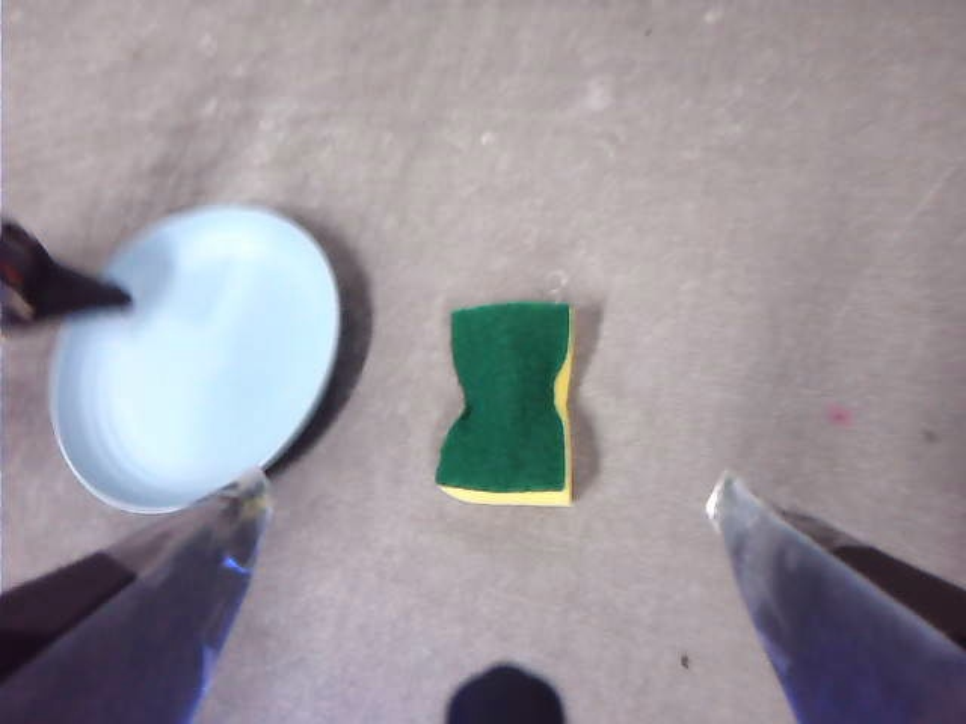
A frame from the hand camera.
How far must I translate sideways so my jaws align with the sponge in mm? 7 millimeters right
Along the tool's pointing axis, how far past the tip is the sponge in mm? 196 millimeters
